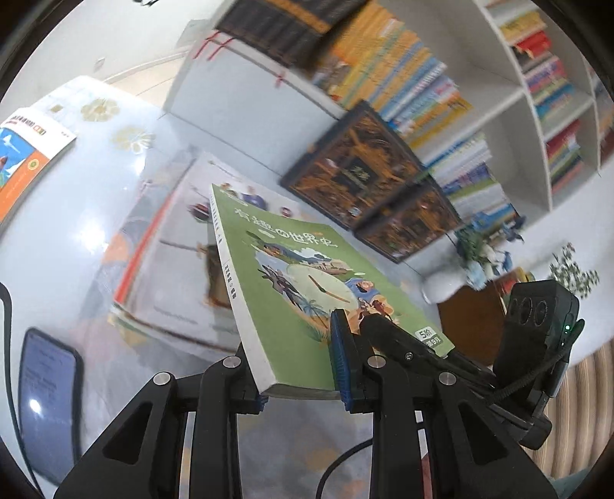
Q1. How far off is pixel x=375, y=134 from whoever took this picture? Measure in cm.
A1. Depth: 36.5 centimetres.

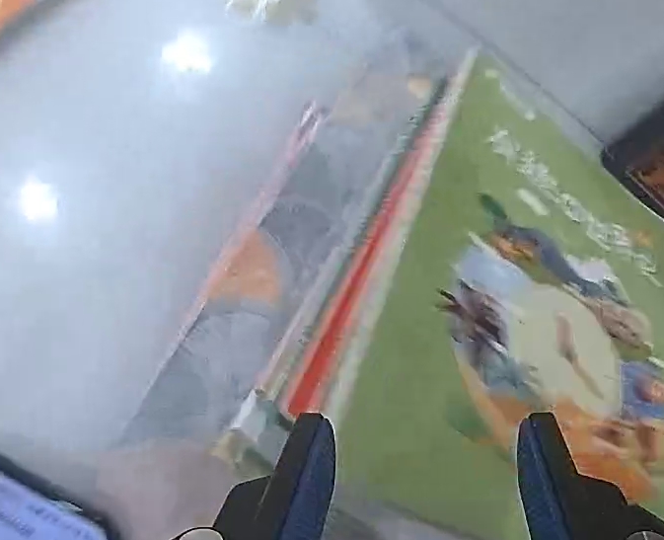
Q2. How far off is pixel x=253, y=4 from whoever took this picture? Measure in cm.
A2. Depth: 34.8 centimetres.

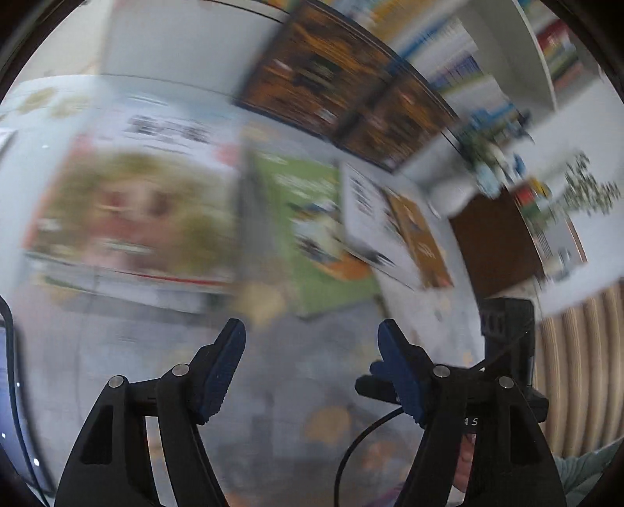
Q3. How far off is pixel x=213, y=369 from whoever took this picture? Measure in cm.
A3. Depth: 7.2 centimetres.

